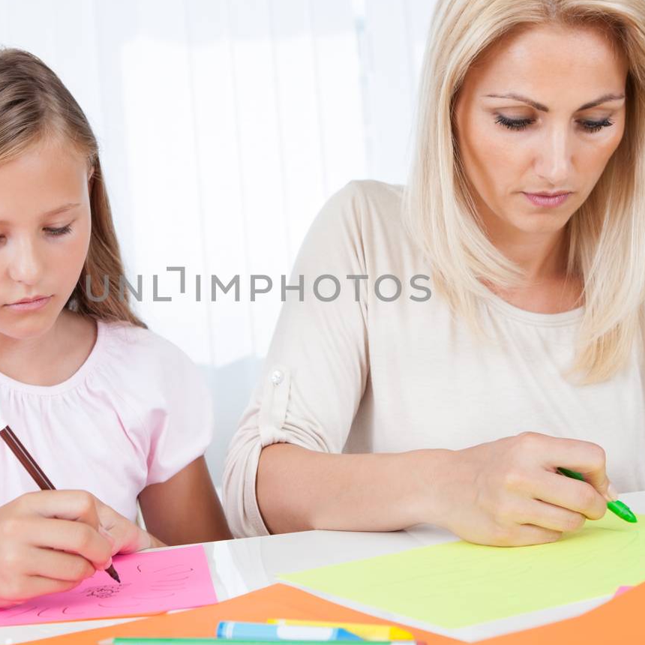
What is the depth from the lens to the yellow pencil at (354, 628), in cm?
58.0
